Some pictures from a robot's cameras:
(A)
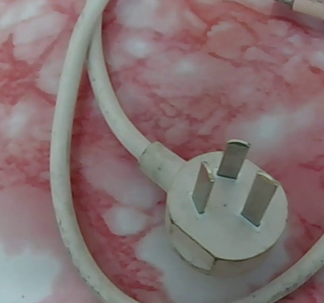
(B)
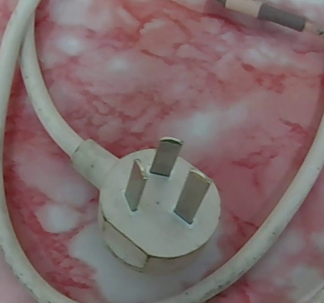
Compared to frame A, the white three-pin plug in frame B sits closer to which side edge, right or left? Left
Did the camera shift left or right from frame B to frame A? Left
